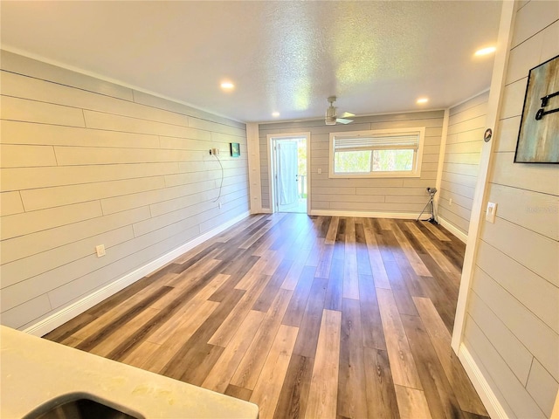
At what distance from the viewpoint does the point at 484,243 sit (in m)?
1.40

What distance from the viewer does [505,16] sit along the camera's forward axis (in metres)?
1.21

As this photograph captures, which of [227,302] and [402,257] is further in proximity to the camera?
[402,257]

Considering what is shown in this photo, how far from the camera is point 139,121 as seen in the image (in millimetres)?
2738

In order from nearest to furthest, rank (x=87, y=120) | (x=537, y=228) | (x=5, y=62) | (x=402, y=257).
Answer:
(x=537, y=228), (x=5, y=62), (x=87, y=120), (x=402, y=257)

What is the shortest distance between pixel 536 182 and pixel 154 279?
3388 mm

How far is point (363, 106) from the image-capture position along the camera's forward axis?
404cm

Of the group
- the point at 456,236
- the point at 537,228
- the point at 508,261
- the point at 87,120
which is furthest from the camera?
the point at 456,236

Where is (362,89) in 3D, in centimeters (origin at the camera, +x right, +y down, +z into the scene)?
(110, -158, 300)

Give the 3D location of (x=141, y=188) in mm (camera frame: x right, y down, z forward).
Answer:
(-1692, -263, 2803)

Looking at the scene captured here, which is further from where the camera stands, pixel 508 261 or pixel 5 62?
pixel 5 62

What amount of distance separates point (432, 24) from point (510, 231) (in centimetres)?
146

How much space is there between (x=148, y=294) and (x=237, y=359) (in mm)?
1403

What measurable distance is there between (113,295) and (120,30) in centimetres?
247

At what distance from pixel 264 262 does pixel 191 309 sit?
3.90 feet

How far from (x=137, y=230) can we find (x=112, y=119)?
1.27 m

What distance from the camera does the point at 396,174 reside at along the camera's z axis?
4949 millimetres

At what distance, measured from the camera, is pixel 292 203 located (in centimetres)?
666

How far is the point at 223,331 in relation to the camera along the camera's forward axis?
1.95 m

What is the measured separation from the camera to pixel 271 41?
5.71 feet

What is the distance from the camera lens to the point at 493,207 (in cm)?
130

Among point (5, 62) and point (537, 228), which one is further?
point (5, 62)

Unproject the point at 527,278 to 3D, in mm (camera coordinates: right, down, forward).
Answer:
(1155, 323, 1060)
